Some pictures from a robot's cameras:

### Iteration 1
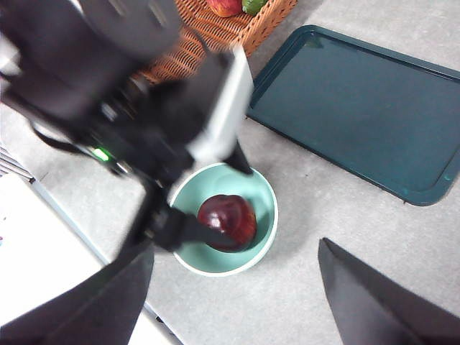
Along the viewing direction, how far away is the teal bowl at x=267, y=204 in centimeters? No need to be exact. 35
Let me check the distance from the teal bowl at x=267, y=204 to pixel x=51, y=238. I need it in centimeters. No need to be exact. 32

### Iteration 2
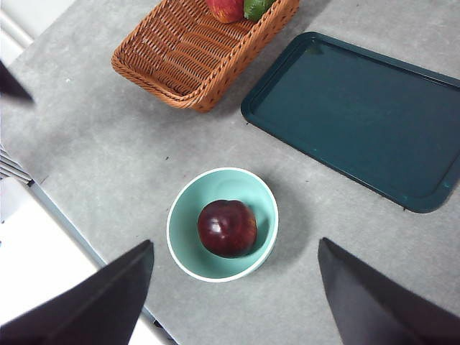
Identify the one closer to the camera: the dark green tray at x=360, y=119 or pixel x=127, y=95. dark green tray at x=360, y=119

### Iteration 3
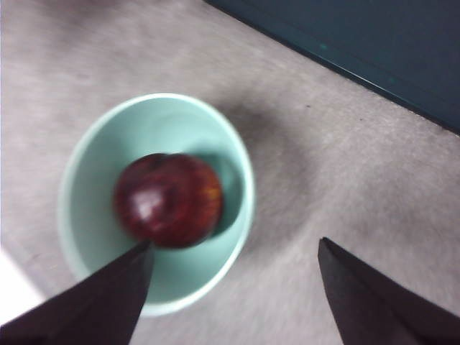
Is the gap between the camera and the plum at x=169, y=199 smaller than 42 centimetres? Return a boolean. True
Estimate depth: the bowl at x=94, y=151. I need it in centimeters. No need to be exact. 19

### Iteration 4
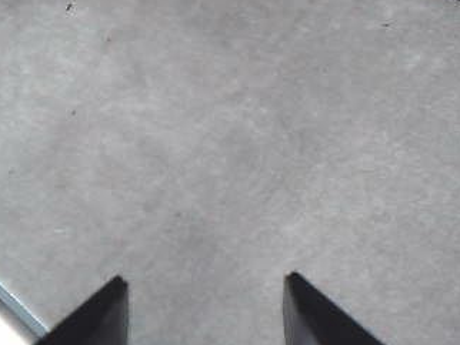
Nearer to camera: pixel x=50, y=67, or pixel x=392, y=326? pixel x=392, y=326
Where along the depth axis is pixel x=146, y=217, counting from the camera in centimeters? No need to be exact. 33
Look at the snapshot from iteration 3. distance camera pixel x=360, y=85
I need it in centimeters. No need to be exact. 21
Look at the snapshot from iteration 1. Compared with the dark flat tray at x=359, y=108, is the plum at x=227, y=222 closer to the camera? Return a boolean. True

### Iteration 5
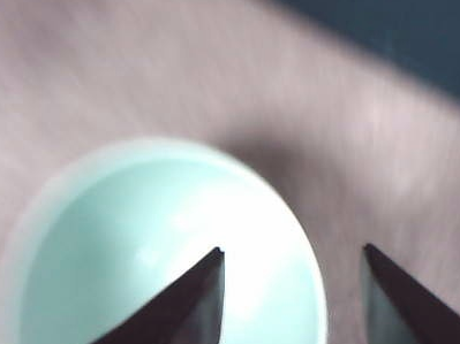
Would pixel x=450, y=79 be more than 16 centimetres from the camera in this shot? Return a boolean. True
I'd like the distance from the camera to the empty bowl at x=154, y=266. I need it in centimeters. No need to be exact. 25
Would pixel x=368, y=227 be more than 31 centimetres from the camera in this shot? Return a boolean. False

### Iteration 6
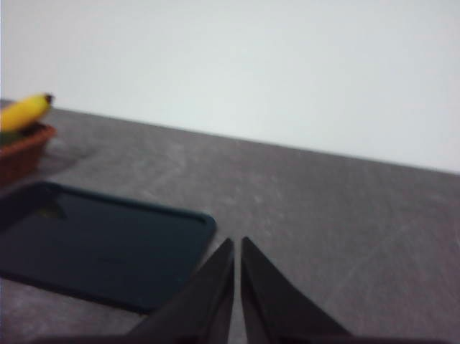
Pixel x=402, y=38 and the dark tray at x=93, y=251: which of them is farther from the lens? pixel x=402, y=38
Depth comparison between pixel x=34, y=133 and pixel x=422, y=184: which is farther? pixel x=422, y=184
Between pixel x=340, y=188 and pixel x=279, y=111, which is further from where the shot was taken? pixel x=279, y=111
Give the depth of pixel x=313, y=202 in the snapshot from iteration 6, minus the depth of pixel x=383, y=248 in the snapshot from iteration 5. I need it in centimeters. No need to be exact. 28
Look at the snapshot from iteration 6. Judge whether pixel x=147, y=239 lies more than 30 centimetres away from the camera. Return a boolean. True
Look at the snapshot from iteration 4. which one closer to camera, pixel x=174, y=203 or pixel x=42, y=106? pixel x=174, y=203
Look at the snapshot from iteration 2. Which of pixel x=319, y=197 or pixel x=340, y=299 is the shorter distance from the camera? pixel x=340, y=299
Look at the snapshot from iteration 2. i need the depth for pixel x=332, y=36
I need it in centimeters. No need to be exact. 46
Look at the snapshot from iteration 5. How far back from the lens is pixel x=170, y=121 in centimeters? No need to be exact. 26
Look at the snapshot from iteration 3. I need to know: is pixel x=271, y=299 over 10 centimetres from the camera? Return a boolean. True
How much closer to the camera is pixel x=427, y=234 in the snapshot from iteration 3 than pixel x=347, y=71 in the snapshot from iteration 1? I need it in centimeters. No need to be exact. 23
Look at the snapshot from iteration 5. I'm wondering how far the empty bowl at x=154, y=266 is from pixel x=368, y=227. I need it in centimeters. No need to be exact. 10
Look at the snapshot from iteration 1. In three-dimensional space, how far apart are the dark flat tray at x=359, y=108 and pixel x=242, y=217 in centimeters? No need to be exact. 20
